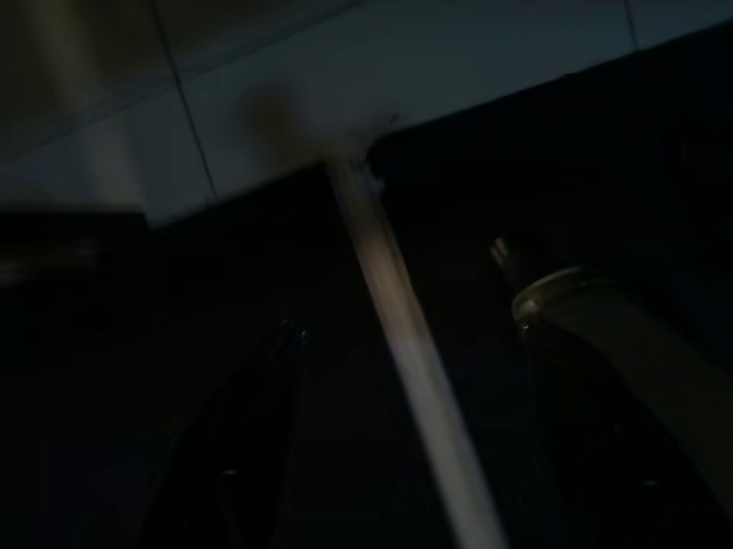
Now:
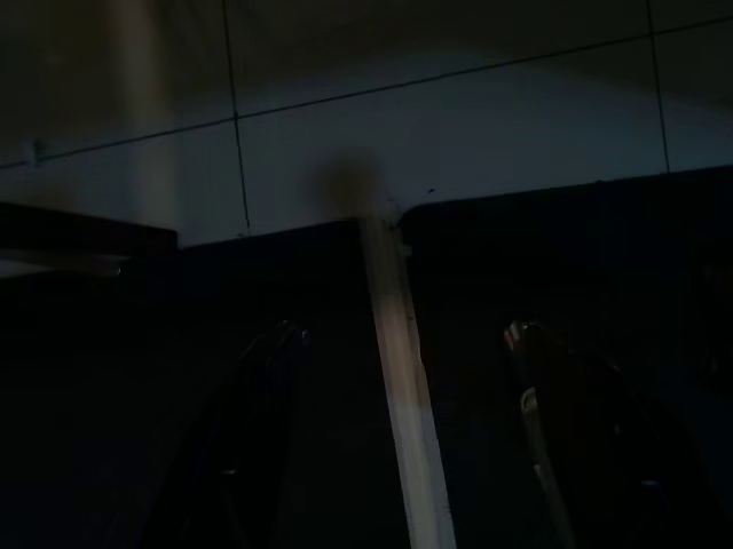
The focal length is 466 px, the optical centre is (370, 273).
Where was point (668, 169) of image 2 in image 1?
[636, 47]
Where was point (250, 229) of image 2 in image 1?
[216, 195]
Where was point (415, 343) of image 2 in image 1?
[405, 278]
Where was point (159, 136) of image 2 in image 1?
[103, 116]
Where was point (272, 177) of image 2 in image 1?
[227, 136]
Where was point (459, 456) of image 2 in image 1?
[468, 380]
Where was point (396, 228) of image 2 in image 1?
[365, 164]
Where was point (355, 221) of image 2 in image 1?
[321, 165]
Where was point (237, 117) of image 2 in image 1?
[180, 80]
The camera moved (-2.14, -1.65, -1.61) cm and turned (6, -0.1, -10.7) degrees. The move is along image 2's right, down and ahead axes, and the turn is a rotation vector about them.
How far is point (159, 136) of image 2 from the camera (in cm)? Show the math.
In image 1: (103, 116)
Lens distortion: small
Without the rotation = (103, 116) rotated by (-6, 0.1, 10.7) degrees = (141, 124)
Disparity in x = 141 - 159 = -18 px
Pixels from centre = 141 - 370 = -229 px
Depth = (focal length * move right - pixels from centre * move ahead) / disparity = (466 * (-2.14) - (-229) * (-1.61)) / (-18) = (-997.24 - 368.69) / (-18) = -1365.93 / (-18) = 75.9 cm
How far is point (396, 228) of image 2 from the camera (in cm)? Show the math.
In image 1: (365, 164)
Lens distortion: small
Without the rotation = (365, 164) rotated by (-6, 0.1, 10.7) degrees = (381, 215)
Disparity in x = 381 - 396 = -15 px
Pixels from centre = 381 - 370 = 11 px
Depth = (focal length * move right - pixels from centre * move ahead) / disparity = (466 * (-2.14) - 11 * (-1.61)) / (-15) = (-997.24 - (-17.71)) / (-15) = -979.53 / (-15) = 65.3 cm
